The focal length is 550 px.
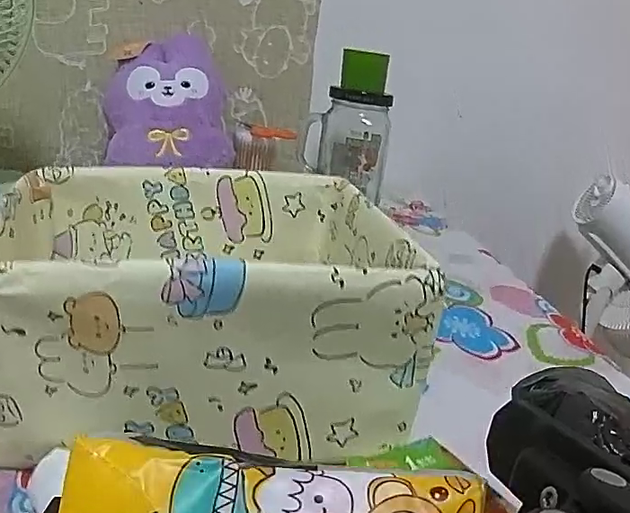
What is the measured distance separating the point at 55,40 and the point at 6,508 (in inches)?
23.54

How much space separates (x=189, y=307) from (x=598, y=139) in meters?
0.879

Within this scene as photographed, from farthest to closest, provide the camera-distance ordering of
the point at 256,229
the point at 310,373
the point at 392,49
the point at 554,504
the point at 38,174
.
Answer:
the point at 392,49 → the point at 256,229 → the point at 38,174 → the point at 310,373 → the point at 554,504

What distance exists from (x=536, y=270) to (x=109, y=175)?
2.592 feet

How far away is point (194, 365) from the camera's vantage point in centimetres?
19.8

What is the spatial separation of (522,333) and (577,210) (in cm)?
46.3

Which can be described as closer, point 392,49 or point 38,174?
point 38,174

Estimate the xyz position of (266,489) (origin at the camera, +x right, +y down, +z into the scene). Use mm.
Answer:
(-7, 36, 81)

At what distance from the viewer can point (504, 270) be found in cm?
53.4

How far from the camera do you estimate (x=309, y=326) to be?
20.4 centimetres

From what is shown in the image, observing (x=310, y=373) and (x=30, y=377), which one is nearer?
(x=30, y=377)

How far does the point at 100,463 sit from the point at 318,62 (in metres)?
0.688

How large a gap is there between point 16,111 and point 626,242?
0.842 m

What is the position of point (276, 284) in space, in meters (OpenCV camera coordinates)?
(-0.013, 0.010, 0.193)

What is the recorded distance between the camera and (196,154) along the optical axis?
0.573m

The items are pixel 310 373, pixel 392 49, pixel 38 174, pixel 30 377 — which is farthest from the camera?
pixel 392 49

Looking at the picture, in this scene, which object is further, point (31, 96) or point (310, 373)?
point (31, 96)

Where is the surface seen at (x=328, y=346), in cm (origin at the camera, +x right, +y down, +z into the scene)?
(0.5, 3.4, 21.0)

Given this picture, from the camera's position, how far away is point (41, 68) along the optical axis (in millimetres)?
610

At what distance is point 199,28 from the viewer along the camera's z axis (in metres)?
0.648

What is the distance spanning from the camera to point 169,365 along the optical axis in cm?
19.5

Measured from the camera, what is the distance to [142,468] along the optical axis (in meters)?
0.081

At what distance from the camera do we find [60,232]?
30.9 centimetres
